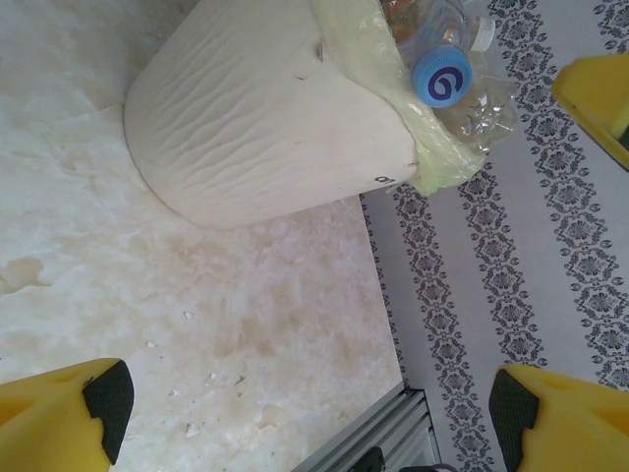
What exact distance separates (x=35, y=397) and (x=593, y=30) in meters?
0.817

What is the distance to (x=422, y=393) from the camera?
0.789 meters

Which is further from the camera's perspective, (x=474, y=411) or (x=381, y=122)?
(x=474, y=411)

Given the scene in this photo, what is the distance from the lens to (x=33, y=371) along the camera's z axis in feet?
0.978

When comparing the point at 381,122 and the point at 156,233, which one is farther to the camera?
the point at 156,233

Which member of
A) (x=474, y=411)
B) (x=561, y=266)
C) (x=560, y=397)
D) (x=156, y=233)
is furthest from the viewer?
(x=474, y=411)

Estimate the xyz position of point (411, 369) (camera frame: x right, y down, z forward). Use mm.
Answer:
(217, 273, 810)

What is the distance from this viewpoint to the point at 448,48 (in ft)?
0.698

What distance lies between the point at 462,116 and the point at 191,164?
0.769ft

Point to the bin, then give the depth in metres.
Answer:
[257,119], 0.293 metres

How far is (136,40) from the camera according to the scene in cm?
44.7

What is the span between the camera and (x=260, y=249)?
52.7 cm

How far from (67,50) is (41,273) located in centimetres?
22.5

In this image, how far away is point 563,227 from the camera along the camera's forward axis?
2.094 ft

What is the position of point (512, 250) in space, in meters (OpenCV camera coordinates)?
(0.366, 0.020, 0.687)

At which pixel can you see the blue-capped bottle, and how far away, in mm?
[442, 79], 216 mm

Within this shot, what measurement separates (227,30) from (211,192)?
14.7 centimetres

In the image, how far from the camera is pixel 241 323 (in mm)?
470

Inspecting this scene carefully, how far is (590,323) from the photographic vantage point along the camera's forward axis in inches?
24.47
